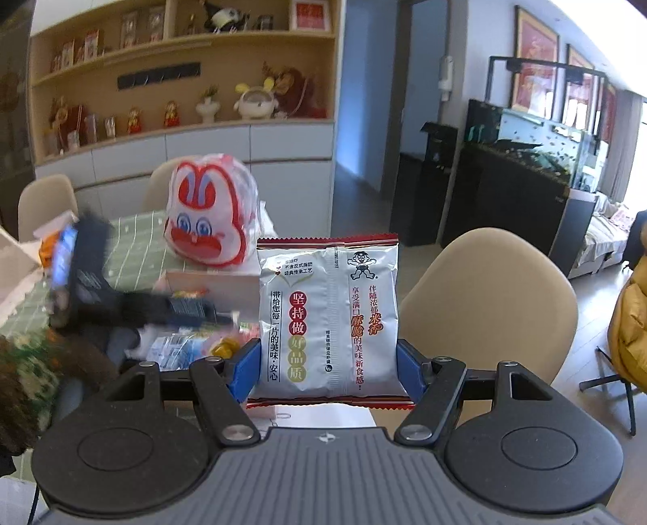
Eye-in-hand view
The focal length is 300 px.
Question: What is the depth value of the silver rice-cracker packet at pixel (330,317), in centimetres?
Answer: About 12.8 centimetres.

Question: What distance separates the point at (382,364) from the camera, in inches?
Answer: Estimated at 4.8 inches.

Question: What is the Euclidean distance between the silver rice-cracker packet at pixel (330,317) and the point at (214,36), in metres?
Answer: Roughly 1.599 metres.

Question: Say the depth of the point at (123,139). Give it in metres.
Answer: 1.140 metres.

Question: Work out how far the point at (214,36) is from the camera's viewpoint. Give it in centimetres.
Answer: It's 105.9 centimetres away.

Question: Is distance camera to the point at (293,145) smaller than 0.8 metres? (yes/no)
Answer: no

